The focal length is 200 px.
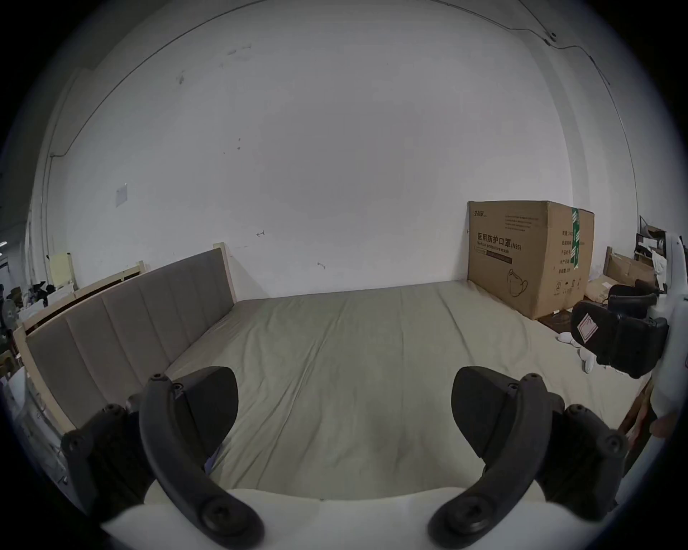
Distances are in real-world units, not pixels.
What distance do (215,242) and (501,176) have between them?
1.88m

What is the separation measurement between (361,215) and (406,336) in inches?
26.80

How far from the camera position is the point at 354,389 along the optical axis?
0.47 m

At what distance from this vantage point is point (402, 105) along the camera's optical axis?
0.87 meters

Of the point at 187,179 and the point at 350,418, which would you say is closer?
the point at 350,418

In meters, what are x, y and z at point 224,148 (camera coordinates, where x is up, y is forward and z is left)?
(0.779, 0.939, 0.731)

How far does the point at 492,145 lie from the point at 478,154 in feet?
0.51

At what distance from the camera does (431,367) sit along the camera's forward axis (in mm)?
513

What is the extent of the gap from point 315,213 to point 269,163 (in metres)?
0.40

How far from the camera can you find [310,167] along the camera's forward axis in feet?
3.26

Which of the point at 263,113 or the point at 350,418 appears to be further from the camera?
the point at 263,113

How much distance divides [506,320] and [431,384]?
491 mm

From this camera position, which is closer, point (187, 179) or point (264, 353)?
point (264, 353)

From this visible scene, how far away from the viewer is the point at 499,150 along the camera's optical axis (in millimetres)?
901

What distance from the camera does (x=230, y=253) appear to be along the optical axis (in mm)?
1129

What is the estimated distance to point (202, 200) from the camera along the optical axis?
1.03 metres

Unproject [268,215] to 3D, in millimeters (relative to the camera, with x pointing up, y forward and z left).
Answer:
(343, 1068, 430)

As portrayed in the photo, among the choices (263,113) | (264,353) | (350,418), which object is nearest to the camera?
(350,418)

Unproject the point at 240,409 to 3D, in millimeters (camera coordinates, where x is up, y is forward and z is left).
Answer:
(-343, 404, 265)

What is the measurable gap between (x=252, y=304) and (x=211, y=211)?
0.64m

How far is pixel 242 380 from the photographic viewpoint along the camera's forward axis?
1.682 feet

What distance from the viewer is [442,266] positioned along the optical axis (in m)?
1.15

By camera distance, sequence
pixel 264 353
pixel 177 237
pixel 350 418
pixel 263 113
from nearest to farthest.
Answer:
1. pixel 350 418
2. pixel 264 353
3. pixel 263 113
4. pixel 177 237
